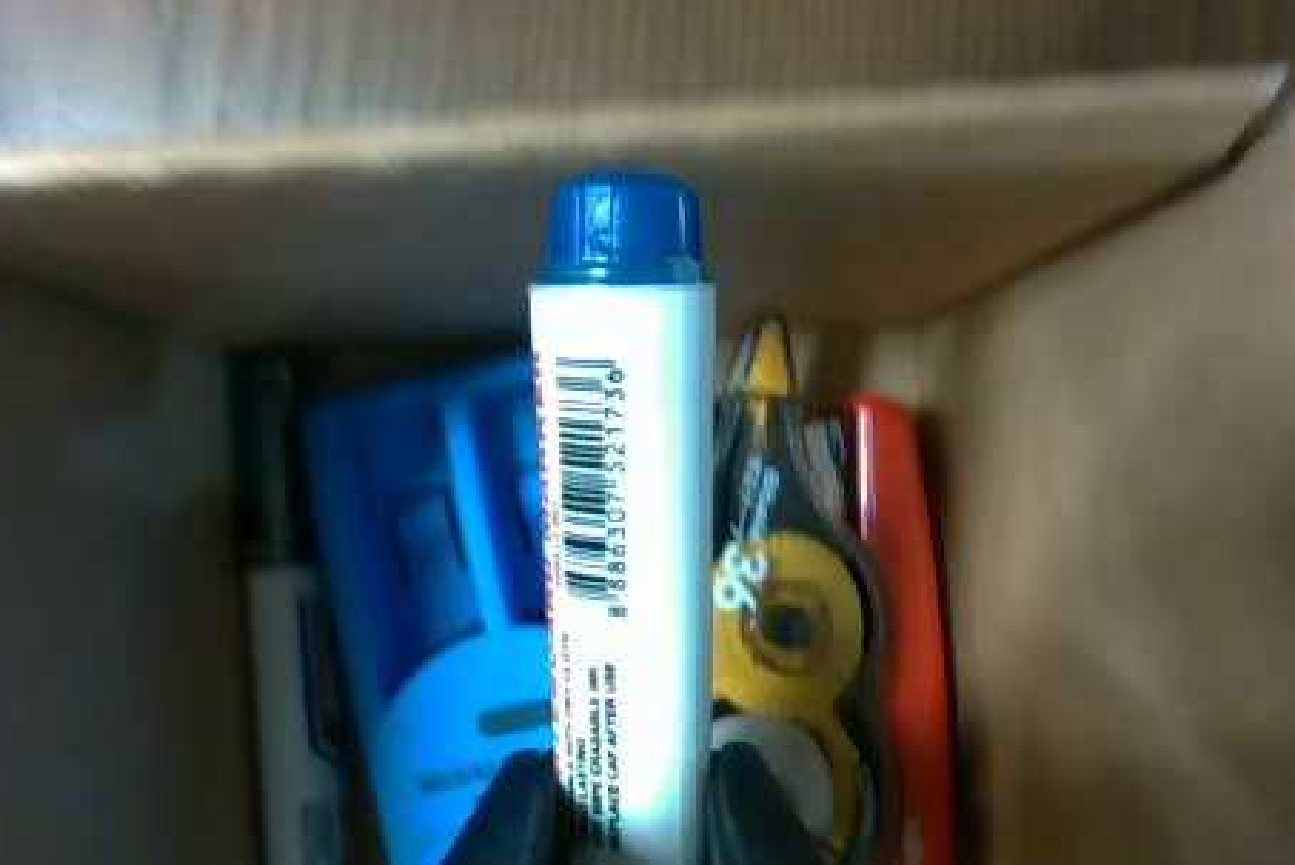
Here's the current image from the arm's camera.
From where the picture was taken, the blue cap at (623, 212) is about 6.6cm away.
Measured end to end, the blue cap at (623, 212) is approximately 1.1cm.
